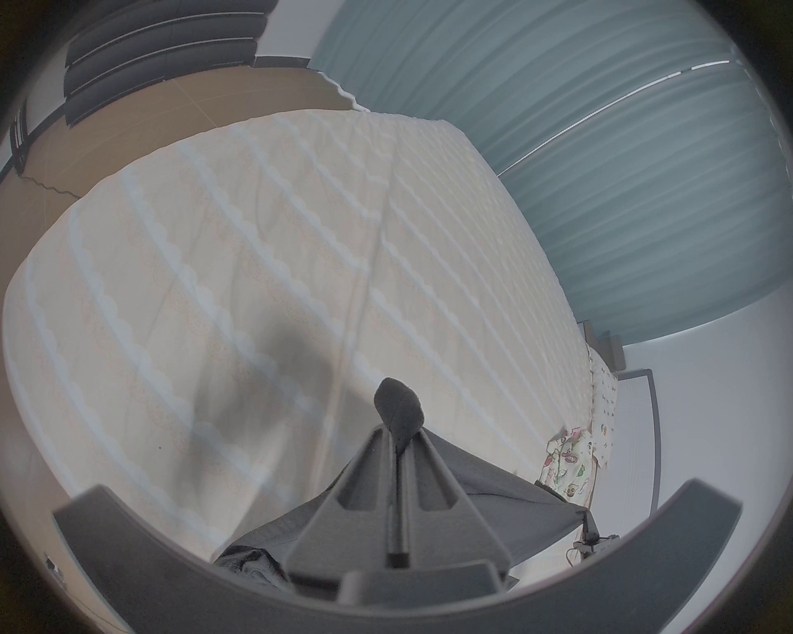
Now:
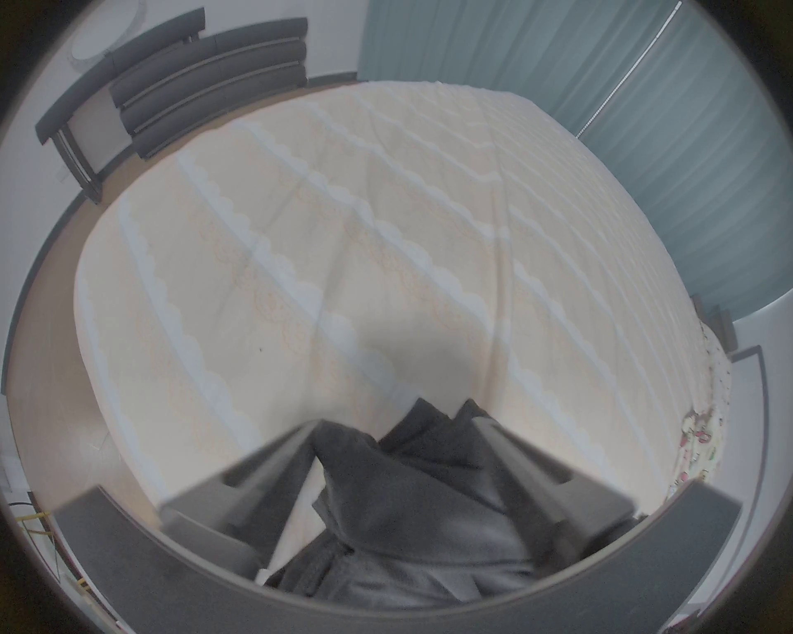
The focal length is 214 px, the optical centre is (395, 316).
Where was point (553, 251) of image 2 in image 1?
[405, 336]
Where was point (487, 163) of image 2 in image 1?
[366, 238]
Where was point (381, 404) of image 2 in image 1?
[243, 479]
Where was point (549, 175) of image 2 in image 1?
[438, 239]
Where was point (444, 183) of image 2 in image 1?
[309, 273]
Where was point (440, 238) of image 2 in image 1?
[290, 345]
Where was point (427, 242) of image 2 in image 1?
[277, 351]
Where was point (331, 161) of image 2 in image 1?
[202, 250]
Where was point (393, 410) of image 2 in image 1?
[252, 483]
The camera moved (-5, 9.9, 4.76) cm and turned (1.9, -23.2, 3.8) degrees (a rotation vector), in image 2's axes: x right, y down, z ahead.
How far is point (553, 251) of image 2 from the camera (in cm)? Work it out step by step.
Same point in image 1: (405, 336)
Lens distortion: too large to triangulate
Depth by eye: about 19.2 cm
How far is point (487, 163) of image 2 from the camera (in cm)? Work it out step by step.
Same point in image 1: (366, 238)
Lens distortion: too large to triangulate
Depth by eye: about 22.2 cm
